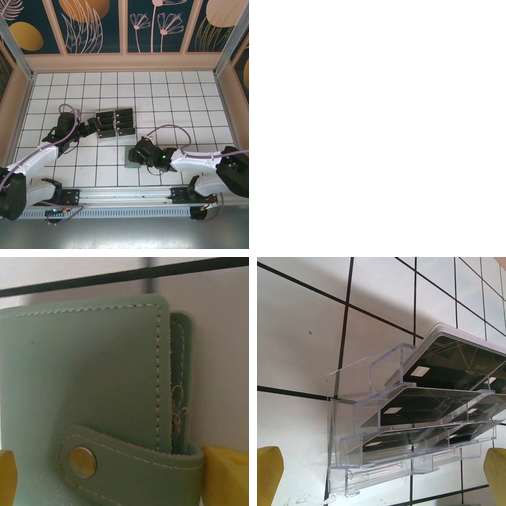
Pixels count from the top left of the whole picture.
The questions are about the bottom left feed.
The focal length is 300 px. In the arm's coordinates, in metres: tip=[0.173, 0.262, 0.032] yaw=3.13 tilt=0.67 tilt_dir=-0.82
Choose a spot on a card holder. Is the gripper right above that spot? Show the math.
Card holder: at (85, 390)
Spot straight below the gripper: (105, 464)
Error right in the image ≈ -0.005 m
Error up in the image ≈ 0.023 m
Image right, in the arm's axes = (cos(yaw), sin(yaw)) = (cos(3.13), sin(3.13)) = (-1.000, 0.012)
Image up, in the arm's axes = (-sin(yaw), cos(yaw)) = (-0.012, -1.000)
Move = error right × image right + error up × image up = -0.005 × (-1.000, 0.012) + 0.023 × (-0.012, -1.000) = (0.005, -0.023) m
New position = tip + move = (0.173, 0.262) + (0.005, -0.023) = (0.178, 0.239) m
Length of the move = √(0.005² + (-0.023)²) = 0.024 m
Lined up (within 0.02 m)? 0.024 ≥ 0.02, so no
